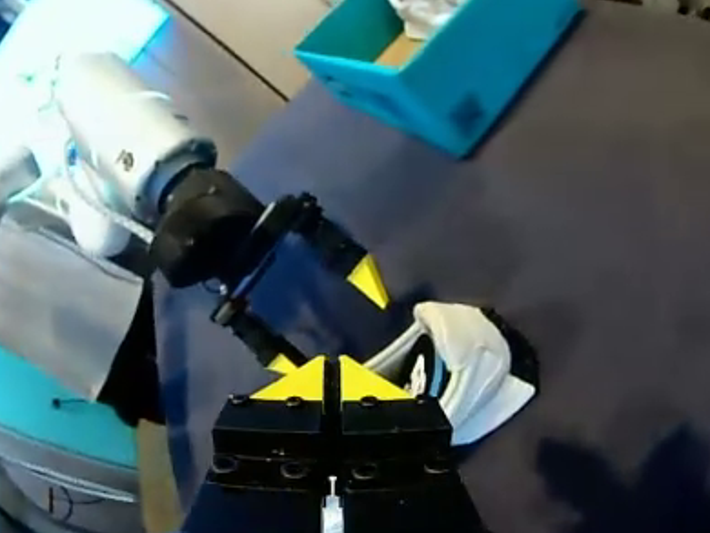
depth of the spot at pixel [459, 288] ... 36.3 cm
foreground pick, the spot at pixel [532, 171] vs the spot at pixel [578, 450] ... the spot at pixel [578, 450]
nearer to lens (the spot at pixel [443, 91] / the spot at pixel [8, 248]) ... the spot at pixel [443, 91]
